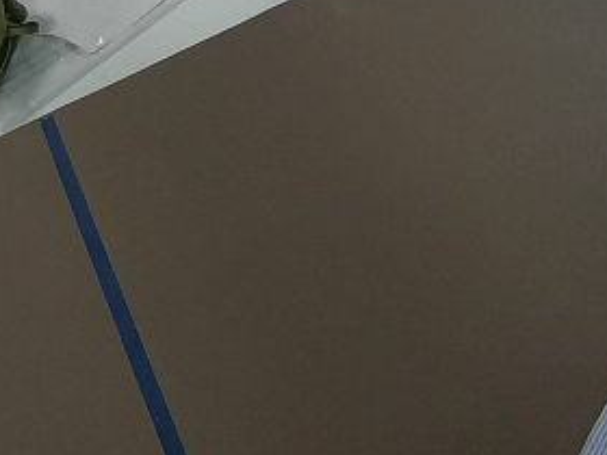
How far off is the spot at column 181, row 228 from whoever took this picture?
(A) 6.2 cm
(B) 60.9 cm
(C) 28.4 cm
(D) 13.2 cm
(B)
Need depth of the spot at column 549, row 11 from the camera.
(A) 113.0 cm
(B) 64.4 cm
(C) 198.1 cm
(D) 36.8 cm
(B)
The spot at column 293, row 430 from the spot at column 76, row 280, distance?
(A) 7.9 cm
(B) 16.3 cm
(B)
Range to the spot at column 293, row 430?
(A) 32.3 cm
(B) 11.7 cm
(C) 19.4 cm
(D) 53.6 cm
(D)
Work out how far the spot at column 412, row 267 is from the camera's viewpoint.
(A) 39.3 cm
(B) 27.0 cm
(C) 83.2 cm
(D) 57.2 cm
(D)
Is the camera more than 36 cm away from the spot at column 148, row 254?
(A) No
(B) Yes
(B)
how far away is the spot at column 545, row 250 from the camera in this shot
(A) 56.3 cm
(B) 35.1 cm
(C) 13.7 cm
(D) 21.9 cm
(A)
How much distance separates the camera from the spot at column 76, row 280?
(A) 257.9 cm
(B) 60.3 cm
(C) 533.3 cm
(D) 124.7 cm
(B)
